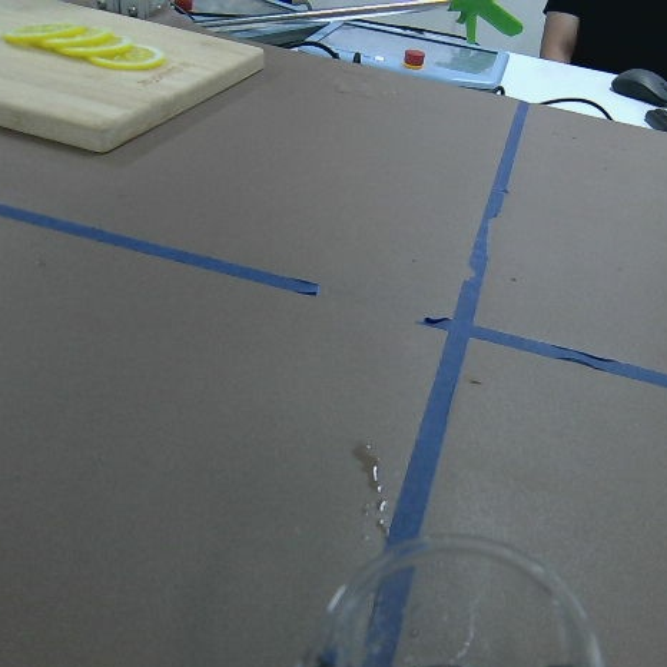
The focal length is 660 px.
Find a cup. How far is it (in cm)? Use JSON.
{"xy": [454, 609], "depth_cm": 19.3}
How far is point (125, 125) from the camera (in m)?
0.41
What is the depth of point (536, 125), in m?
0.58
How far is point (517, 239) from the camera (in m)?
0.40
